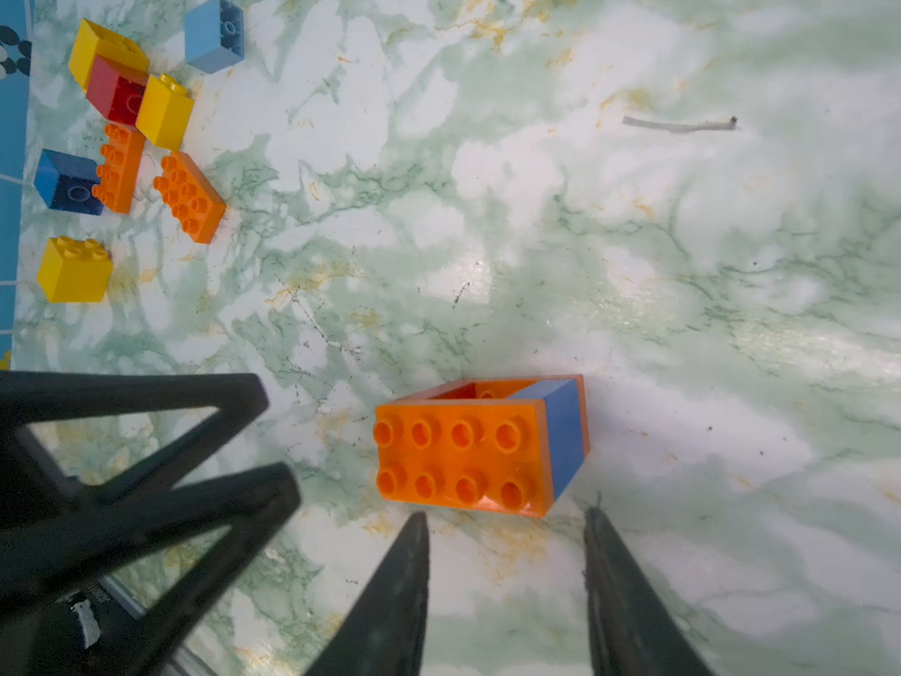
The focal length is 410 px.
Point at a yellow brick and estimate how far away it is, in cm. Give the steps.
Pixel: (76, 263)
Edge pixels: (74, 240), (74, 301)
Size in pixels = 301 - 240 = 61 px
Real size ≈ 4.6 cm
Distance = focal length * real size / size in pixels = 410 * 4.6 / 61 = 30.9 cm
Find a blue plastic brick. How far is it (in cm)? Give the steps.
Pixel: (213, 22)
Edge pixels: (185, 35), (243, 35)
Size in pixels = 243 - 185 = 58 px
Real size ≈ 3.6 cm
Distance = focal length * real size / size in pixels = 410 * 3.6 / 58 = 25.4 cm
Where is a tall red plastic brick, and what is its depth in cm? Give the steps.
Pixel: (116, 86)
Edge pixels: (106, 118), (123, 65)
Size in pixels = sqrt((123 - 106)^2 + (118 - 65)^2) = 56 px
Real size ≈ 3.8 cm
Distance = focal length * real size / size in pixels = 410 * 3.8 / 56 = 27.8 cm
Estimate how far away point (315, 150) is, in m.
0.235
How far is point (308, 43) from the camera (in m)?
0.238
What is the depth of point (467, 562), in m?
0.193
